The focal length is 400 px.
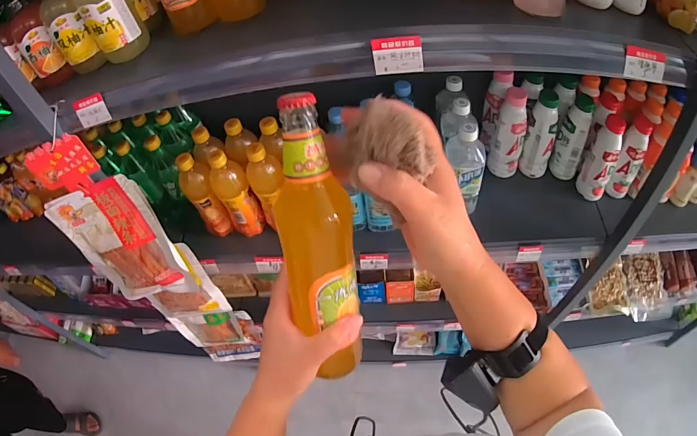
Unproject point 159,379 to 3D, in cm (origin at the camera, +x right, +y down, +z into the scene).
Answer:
(-75.2, 65.9, 138.8)

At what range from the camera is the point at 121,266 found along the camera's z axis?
58.2 centimetres

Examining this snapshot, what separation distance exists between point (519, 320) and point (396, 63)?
270mm

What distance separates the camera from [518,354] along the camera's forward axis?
1.032ft

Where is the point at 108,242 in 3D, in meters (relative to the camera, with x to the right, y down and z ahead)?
(-0.381, 0.035, 0.552)

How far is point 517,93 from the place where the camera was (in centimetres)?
61.3

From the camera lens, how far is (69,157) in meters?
0.436

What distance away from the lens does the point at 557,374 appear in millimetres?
315

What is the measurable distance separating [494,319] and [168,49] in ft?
1.617

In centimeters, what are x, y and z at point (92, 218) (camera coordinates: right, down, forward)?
(-39.3, -0.6, 52.6)

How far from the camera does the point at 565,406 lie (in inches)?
12.42

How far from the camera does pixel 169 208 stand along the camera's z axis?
2.707 ft

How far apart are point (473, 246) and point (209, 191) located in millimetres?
509

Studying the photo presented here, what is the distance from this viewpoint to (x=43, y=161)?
42.1cm

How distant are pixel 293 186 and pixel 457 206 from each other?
0.411 ft

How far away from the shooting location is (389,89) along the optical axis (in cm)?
71.8

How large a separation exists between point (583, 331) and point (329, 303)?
3.125 feet
